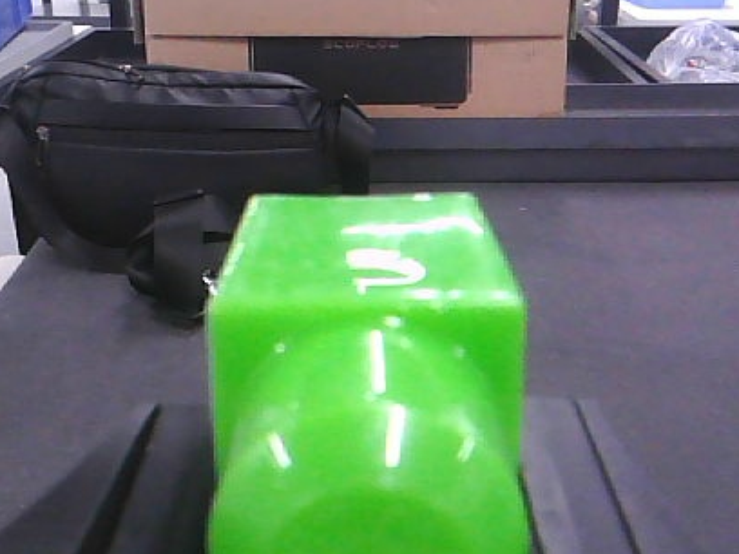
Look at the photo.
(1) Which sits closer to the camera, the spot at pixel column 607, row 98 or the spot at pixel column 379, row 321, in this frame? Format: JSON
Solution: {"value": "spot at pixel column 379, row 321"}
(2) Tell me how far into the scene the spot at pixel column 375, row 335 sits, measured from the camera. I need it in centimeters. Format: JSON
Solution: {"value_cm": 8.5}
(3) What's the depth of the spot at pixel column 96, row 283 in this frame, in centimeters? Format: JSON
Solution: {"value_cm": 76.5}
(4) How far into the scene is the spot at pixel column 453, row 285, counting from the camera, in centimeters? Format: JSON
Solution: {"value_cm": 9.0}
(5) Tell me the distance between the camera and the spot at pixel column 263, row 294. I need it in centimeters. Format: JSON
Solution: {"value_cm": 8.8}
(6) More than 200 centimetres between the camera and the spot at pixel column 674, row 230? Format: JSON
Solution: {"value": false}
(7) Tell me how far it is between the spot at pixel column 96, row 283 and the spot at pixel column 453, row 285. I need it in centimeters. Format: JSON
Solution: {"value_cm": 71.8}
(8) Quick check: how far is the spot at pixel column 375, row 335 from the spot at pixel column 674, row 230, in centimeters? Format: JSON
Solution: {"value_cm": 83.7}
